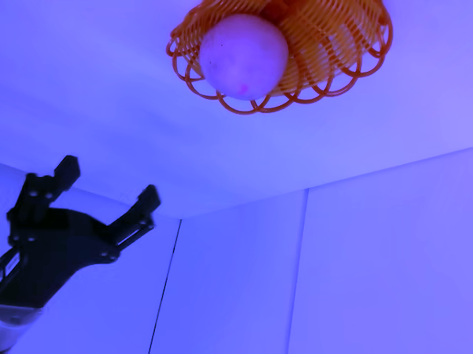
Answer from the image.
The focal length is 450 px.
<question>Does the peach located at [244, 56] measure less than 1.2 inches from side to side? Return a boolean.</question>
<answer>false</answer>
